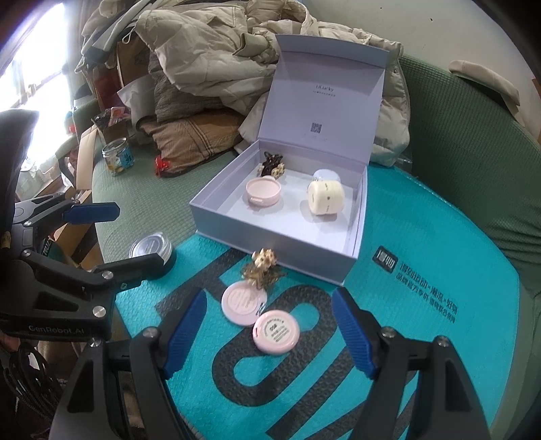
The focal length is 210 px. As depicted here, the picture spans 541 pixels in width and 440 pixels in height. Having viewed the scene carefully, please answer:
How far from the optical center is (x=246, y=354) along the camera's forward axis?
0.199m

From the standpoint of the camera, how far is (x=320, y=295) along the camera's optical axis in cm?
24.5

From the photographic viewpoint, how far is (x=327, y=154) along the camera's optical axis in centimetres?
35.5

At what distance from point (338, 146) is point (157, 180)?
1.251ft

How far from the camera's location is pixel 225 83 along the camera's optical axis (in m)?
0.353

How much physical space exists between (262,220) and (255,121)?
23.1 cm

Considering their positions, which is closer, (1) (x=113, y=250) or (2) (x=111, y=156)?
(1) (x=113, y=250)

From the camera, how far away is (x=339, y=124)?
0.331m

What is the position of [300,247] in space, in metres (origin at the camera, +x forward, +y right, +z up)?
(0.230, 0.036, -0.015)

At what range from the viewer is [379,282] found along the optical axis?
254 mm

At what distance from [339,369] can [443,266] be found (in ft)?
0.834

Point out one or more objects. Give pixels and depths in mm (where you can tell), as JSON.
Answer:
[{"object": "open lilac gift box", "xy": [270, 242], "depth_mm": 245}, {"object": "flowered hair clip", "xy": [264, 267], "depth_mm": 221}, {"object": "pink compact", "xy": [264, 191], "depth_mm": 334}, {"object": "silver-lidded tin", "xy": [151, 250]}]

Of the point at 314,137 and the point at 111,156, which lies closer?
the point at 314,137

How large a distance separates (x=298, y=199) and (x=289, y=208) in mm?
30

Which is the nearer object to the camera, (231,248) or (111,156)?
(231,248)

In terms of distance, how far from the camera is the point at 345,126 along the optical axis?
1.078 feet

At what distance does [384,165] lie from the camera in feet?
1.441

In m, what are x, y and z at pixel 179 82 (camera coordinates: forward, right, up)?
(0.318, -0.185, 0.316)
